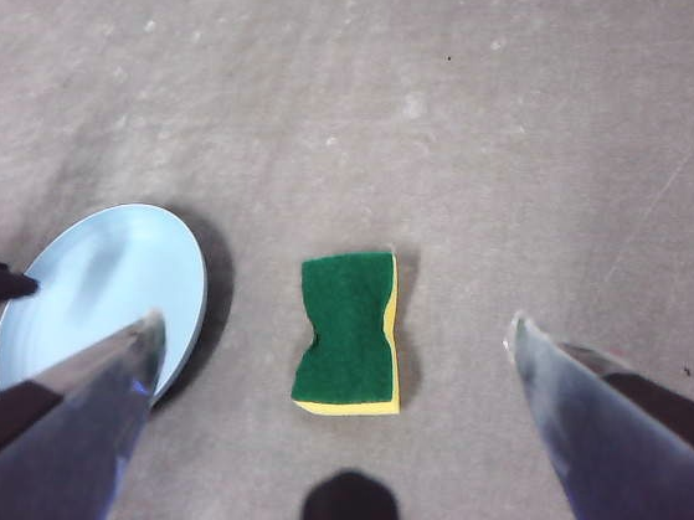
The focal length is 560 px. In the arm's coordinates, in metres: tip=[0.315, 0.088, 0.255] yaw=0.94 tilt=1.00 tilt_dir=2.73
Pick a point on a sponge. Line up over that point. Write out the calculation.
Sponge: pixel (347, 374)
Spot straight below the gripper: (466, 488)
Offset right in the image ≈ -0.061 m
Offset up in the image ≈ 0.060 m
Image right, in the arm's axes = (cos(yaw), sin(yaw)) = (cos(0.94), sin(0.94)) = (0.590, 0.808)
Image up, in the arm's axes = (-sin(yaw), cos(yaw)) = (-0.808, 0.590)
Move = offset right × image right + offset up × image up = -0.061 × (0.590, 0.808) + 0.060 × (-0.808, 0.590) = (-0.084, -0.014) m
New position = tip + move = (0.315, 0.088) + (-0.084, -0.014) = (0.231, 0.074) m
Length of the move = √((-0.084)² + (-0.014)²) = 0.085 m
Already lined up (within 0.02 m)? 0.085 ≥ 0.02, so no
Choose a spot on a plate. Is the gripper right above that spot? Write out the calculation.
Plate: pixel (130, 260)
Spot straight below the gripper: (466, 488)
Offset right in the image ≈ -0.264 m
Offset up in the image ≈ 0.187 m
Image right, in the arm's axes = (cos(yaw), sin(yaw)) = (cos(0.94), sin(0.94)) = (0.590, 0.808)
Image up, in the arm's axes = (-sin(yaw), cos(yaw)) = (-0.808, 0.590)
Move = offset right × image right + offset up × image up = -0.264 × (0.590, 0.808) + 0.187 × (-0.808, 0.590) = (-0.307, -0.103) m
New position = tip + move = (0.315, 0.088) + (-0.307, -0.103) = (0.008, -0.015) m
Length of the move = √((-0.307)² + (-0.103)²) = 0.324 m
Lined up (within 0.02 m)? 0.324 ≥ 0.02, so no
